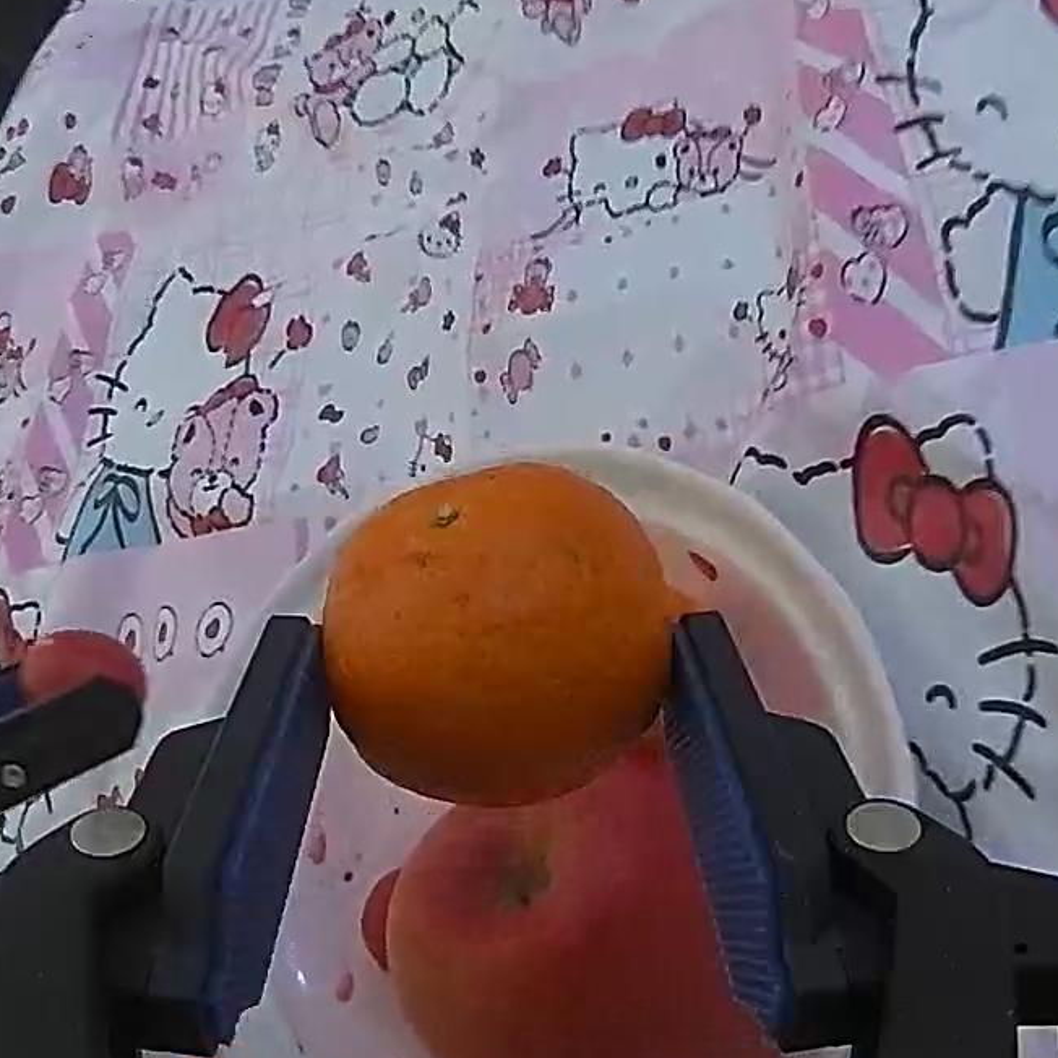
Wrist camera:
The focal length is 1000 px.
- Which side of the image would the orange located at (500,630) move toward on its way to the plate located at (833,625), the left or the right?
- right
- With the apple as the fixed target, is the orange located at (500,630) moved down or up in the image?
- down
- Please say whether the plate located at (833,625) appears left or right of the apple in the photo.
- right
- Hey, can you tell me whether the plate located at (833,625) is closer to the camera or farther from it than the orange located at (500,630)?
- farther
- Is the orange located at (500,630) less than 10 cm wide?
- yes
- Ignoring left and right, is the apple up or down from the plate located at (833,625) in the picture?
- down
